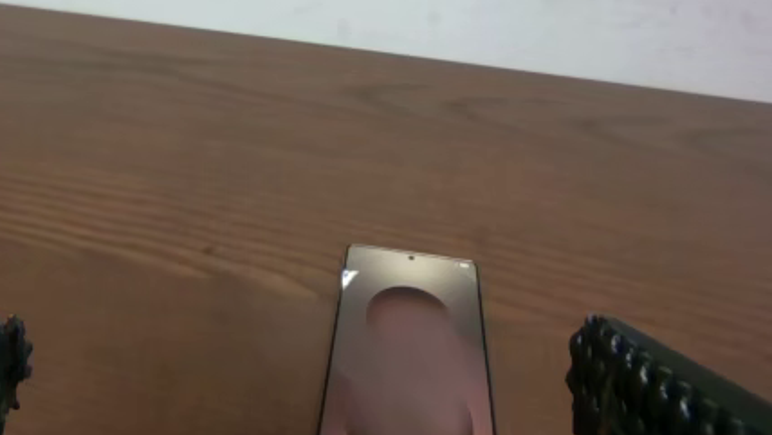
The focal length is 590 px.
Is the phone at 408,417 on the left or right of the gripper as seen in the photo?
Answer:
right
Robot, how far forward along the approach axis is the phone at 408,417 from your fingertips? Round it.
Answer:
10 centimeters
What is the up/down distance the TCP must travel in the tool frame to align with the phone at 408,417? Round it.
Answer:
15 centimeters down
